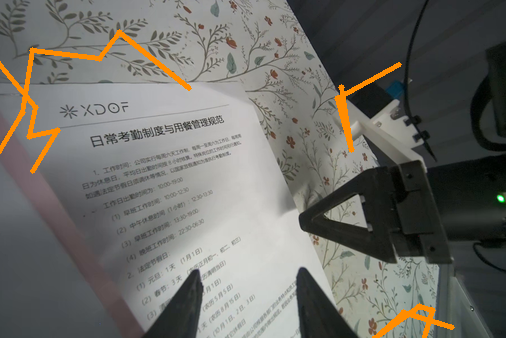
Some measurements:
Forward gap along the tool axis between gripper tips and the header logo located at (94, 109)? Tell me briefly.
Roughly 9.4cm ahead of the tips.
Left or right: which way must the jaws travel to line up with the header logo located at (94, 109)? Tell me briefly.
Left!
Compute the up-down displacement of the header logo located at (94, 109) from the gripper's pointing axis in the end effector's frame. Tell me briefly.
Just 6.0cm up.
